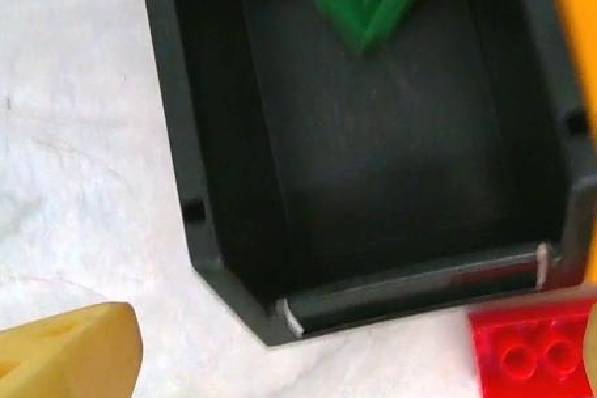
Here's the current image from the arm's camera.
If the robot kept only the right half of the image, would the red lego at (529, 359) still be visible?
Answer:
yes
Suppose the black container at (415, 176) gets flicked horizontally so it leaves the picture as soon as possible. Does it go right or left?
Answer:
right
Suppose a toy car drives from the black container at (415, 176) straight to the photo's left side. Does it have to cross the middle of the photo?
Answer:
yes
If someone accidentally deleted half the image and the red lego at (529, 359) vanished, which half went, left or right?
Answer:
right
